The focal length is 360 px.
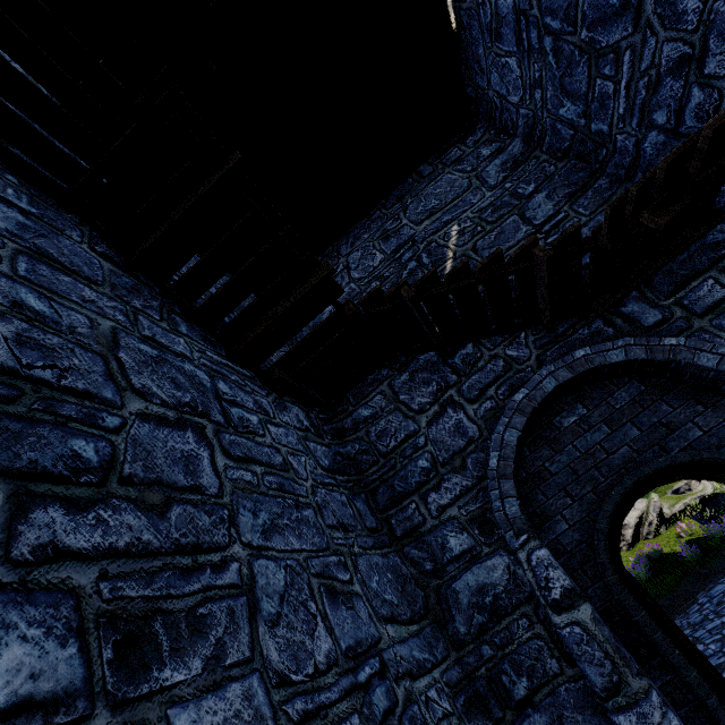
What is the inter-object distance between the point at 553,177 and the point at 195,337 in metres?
6.16

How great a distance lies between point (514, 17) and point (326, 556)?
742 centimetres

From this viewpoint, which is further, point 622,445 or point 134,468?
point 622,445

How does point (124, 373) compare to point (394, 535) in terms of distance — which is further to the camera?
point (394, 535)

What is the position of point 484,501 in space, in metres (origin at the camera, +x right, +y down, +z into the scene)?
(1.55, 1.76, 4.60)

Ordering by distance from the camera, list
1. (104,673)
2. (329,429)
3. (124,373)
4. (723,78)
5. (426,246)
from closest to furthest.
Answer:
(104,673), (124,373), (723,78), (329,429), (426,246)

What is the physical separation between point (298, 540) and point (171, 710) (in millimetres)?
1658

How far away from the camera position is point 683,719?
3.51m

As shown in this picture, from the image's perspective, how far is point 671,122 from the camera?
438 cm

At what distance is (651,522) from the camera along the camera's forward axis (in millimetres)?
16266

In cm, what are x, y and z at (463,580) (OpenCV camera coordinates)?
(122, 262, 436)

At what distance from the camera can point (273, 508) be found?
3283 millimetres

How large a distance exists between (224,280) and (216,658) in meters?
6.16

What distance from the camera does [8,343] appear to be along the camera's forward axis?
2201 mm

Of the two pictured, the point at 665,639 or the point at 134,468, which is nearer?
the point at 134,468

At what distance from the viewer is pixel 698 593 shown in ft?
33.2

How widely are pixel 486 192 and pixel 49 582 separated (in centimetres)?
742

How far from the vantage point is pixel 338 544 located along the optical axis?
378 centimetres

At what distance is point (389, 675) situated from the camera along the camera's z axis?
3.02 m

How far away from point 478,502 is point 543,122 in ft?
20.3

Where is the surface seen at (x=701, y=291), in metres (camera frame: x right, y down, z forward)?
(4.16, -0.87, 4.45)

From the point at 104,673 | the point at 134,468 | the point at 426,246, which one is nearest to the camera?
the point at 104,673

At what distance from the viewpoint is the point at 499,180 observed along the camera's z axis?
6.59 meters
